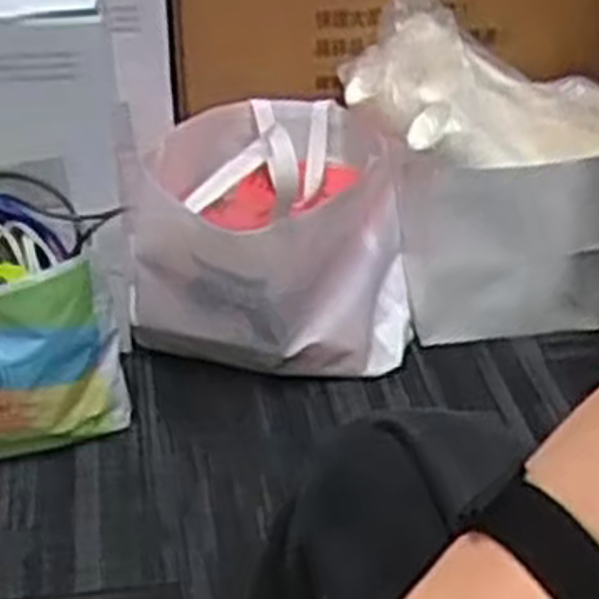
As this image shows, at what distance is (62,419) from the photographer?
1372 mm

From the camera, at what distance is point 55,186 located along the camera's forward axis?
4.728 ft

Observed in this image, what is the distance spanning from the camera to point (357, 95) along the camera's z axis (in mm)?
1531

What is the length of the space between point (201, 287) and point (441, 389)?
33.8 centimetres

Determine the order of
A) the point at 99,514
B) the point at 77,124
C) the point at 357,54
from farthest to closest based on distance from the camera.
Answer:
the point at 357,54, the point at 77,124, the point at 99,514

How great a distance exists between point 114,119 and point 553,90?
21.39 inches

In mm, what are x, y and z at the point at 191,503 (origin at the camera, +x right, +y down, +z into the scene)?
(-121, 227, 1316)

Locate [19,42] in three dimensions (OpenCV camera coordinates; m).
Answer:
(-0.301, -0.275, 1.313)

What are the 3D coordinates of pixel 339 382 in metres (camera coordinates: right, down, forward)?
(0.051, 0.106, 1.509)

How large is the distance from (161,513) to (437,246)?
50.1 centimetres

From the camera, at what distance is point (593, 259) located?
5.077ft

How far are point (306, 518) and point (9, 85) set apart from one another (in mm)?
965

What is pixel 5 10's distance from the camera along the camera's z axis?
132.3 centimetres

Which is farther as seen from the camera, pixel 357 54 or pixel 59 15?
pixel 357 54

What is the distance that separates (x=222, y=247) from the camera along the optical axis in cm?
141.1

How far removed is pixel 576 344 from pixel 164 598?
2.263 ft

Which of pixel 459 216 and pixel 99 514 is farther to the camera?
pixel 459 216

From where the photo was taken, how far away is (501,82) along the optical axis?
1.411 m

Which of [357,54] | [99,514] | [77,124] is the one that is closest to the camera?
[99,514]

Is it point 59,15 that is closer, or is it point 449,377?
point 59,15

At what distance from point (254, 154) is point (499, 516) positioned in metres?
1.038

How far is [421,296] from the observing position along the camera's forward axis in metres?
1.547

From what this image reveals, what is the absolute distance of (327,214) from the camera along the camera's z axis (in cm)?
145.1
